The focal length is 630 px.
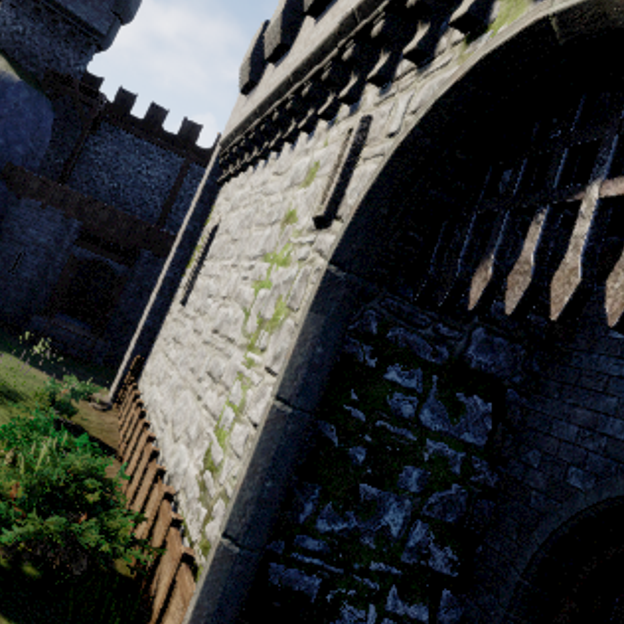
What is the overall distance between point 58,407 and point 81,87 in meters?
19.3

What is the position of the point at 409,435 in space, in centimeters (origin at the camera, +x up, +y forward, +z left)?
(-121, 715, -98)

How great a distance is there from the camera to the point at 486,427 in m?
7.45

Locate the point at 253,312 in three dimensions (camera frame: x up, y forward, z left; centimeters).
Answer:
(5, 956, 91)

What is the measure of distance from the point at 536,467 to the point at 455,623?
1837 mm

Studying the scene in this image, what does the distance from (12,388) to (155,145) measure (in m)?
20.2

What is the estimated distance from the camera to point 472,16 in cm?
578

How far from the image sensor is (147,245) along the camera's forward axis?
84.6 feet

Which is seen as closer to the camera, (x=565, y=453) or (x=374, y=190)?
(x=374, y=190)

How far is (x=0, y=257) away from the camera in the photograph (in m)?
24.0

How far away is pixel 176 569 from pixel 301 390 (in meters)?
2.66

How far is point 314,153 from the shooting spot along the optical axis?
986cm

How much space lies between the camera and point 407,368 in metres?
7.09

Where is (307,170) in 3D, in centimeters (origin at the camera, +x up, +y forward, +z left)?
(230, 989, 10)

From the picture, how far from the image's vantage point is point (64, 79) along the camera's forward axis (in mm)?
27703

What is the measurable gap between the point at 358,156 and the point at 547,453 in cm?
379

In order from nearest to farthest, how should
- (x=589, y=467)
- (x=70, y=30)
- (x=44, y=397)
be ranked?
(x=589, y=467), (x=44, y=397), (x=70, y=30)

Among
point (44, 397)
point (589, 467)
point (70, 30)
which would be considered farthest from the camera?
point (70, 30)

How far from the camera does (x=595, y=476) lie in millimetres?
6474

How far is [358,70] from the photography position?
8660 mm

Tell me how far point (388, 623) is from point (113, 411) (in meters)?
12.0

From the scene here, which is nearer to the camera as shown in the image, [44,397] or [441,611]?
[441,611]

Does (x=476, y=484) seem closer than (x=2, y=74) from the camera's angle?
Yes
